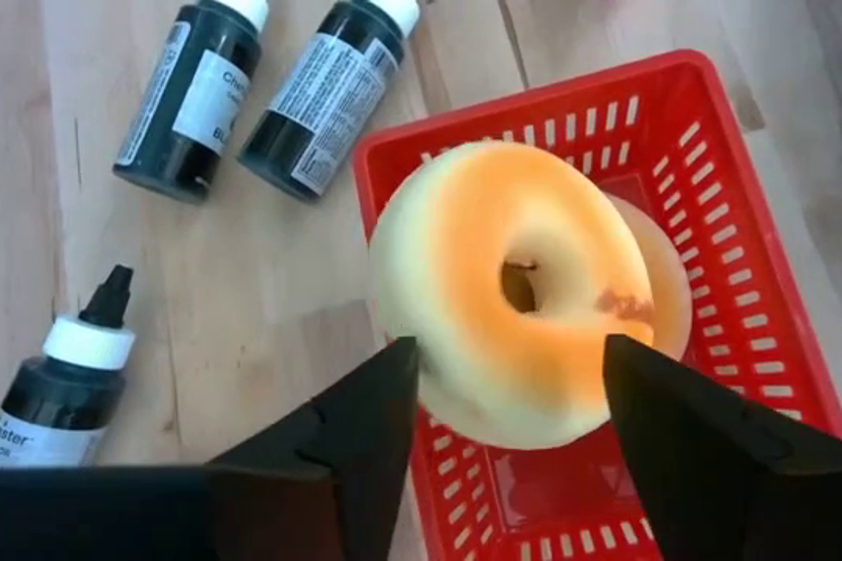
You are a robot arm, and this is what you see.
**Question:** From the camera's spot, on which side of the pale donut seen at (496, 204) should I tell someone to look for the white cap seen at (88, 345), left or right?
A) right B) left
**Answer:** B) left

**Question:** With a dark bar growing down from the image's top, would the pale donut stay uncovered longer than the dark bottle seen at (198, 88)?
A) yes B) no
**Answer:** A) yes

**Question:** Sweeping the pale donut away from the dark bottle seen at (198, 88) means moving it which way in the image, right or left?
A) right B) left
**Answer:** A) right

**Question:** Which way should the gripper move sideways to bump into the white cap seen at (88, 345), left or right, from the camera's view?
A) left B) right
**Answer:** A) left

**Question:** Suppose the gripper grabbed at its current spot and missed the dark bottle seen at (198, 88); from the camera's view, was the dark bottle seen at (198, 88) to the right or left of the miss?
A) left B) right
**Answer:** A) left

